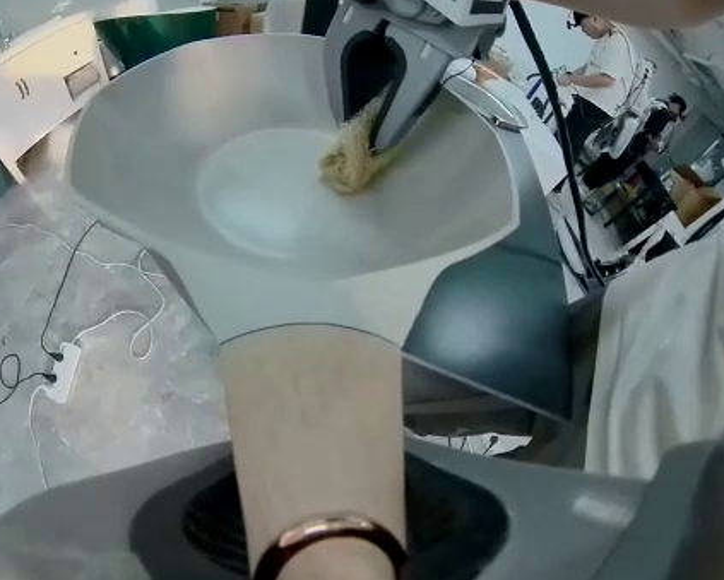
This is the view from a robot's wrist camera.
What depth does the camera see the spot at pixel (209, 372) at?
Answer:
80.0cm
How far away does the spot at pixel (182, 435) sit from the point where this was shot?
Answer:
67.2cm
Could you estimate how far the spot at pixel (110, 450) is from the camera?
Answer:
53.5cm
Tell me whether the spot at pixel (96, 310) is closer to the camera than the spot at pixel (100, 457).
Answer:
nope
